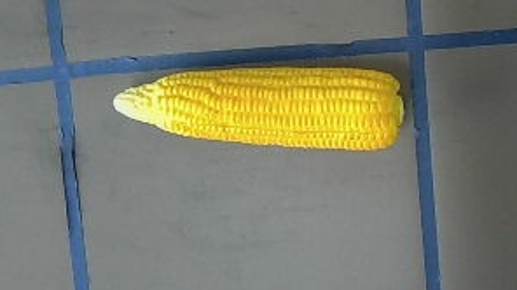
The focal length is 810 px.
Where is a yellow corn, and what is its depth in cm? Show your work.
Position in the image: (292, 107)
Edges: (114, 103), (402, 110)
Size in pixels = sqrt((402 - 114)^2 + (110 - 103)^2) = 288 px
Physical size ≈ 18.6 cm
Depth = focal length * physical size / size in pixels = 810 * 18.6 / 288 = 52.3 cm
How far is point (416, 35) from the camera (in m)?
0.535
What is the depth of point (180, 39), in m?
0.542
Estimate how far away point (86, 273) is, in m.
0.555
